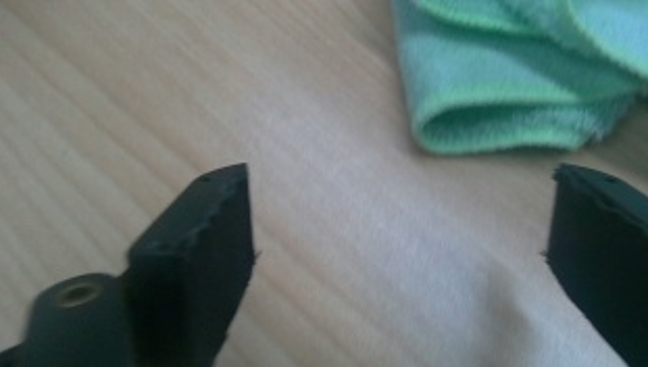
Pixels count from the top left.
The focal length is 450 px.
Give the depth of point x=294, y=299 relative to the camera. I need it in mm. Answer in JSON. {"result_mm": 135}
Could you tell me how far apart point x=599, y=194 and the folded cloth at x=569, y=32 really are in mm? Answer in JSON. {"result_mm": 67}
Does the gap between the lens and the folded cloth at x=569, y=32 exceed 60 millimetres? Answer in JSON. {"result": true}
Depth estimate for point x=553, y=134, please. I need it in mm. Answer in JSON. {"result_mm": 138}
how much farther is point x=169, y=199 compared to point x=432, y=288
I need it in mm. Answer in JSON. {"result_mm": 24}
Camera-wise, point x=599, y=194 or point x=146, y=178, which is closer? Answer in JSON. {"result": "point x=599, y=194"}
